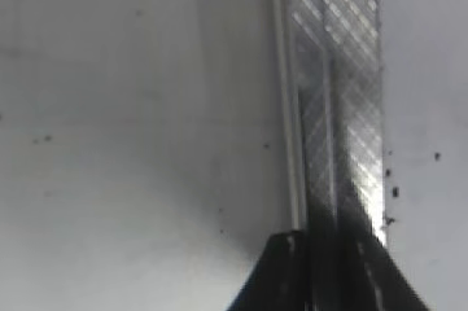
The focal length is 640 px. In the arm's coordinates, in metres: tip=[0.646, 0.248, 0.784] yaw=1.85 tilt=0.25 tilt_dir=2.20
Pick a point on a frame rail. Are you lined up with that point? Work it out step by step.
Frame rail: pixel (335, 20)
Spot straight below the gripper: (314, 281)
Gap right in the picture: about 0.004 m
Gap up in the picture: about 0.049 m
Picture right, in the arm's axes = (cos(yaw), sin(yaw)) = (cos(1.85), sin(1.85)) = (-0.276, 0.961)
Picture up, in the arm's axes = (-sin(yaw), cos(yaw)) = (-0.961, -0.276)
Move = gap right * picture right + gap up * picture up = 0.004 * (-0.276, 0.961) + 0.049 * (-0.961, -0.276) = (-0.048, -0.010) m
Target = tip + move = (0.646, 0.248) + (-0.048, -0.010) = (0.598, 0.238) m
Distance to move = sqrt((-0.048)^2 + (-0.010)^2) = 0.049 m
Lined up (within 0.02 m)? 0.049 >= 0.02, so no
